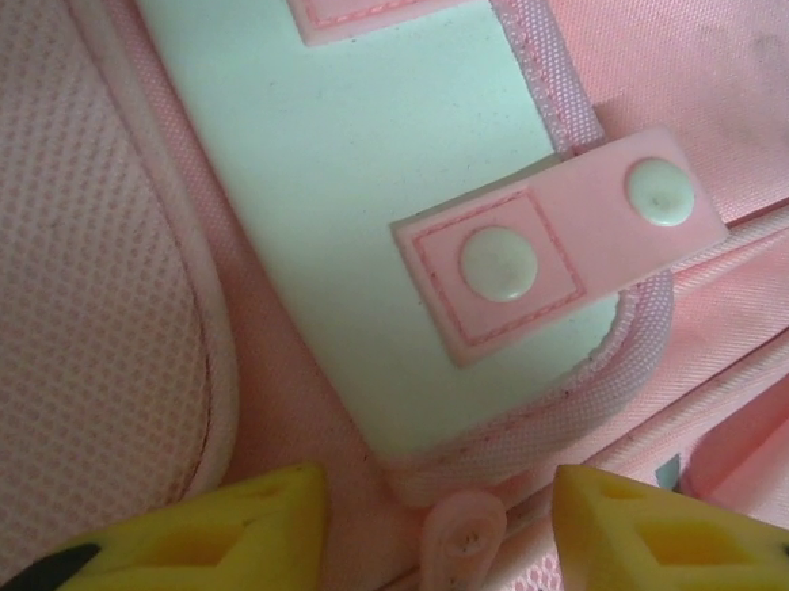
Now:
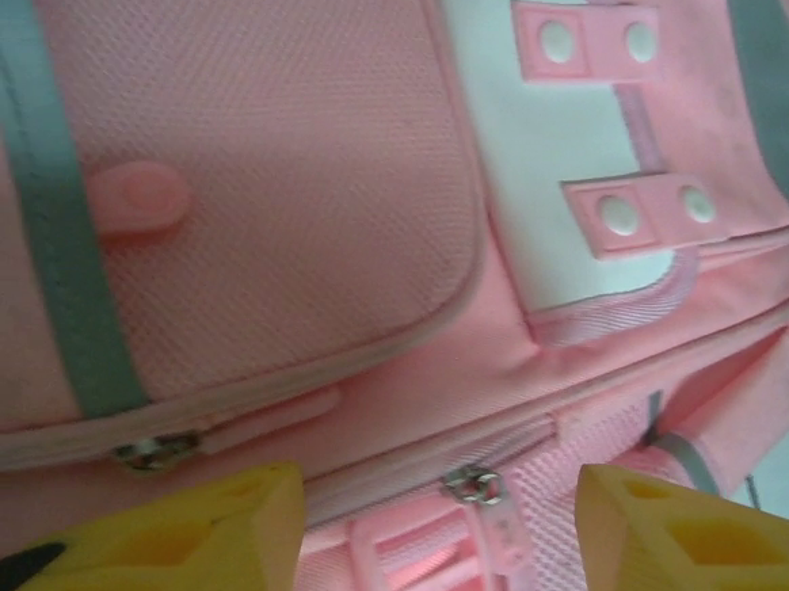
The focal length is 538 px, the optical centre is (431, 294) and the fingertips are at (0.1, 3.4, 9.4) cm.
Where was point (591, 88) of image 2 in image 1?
[442, 17]
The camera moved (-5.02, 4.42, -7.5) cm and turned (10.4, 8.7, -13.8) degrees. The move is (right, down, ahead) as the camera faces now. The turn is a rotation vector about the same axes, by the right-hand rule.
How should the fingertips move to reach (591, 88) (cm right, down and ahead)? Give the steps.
In image 1: (442, 17)
Lens distortion: small
Corrected for the turn = (442, 17) rotated by (-10.4, -8.7, 13.8) degrees = (413, 131)
Disparity in x = 413 - 591 = -178 px
Pixels from centre = 413 - 431 = -18 px
Depth = (focal length · move right - pixels from centre · move ahead) / disparity = (538 · (-5.02) - (-18) · (-7.5)) / (-178) = (-2700.76 - 135) / (-178) = -2835.76 / (-178) = 15.9 cm
Right of the camera = (x - centre x) · depth / focal length = (591 - 431) · 15.9 / 538 = 4.7 cm
Down from the camera = (y - centre y) · depth / focal length = (88 - 294) · 15.9 / 538 = -6.1 cm
From the fingertips = (right, down, depth) - fingertips = (4.7, -6.1, 15.9) - (0.1, 3.4, 9.4) = (4.6, -9.5, 6.5) cm
Between the fingers? no
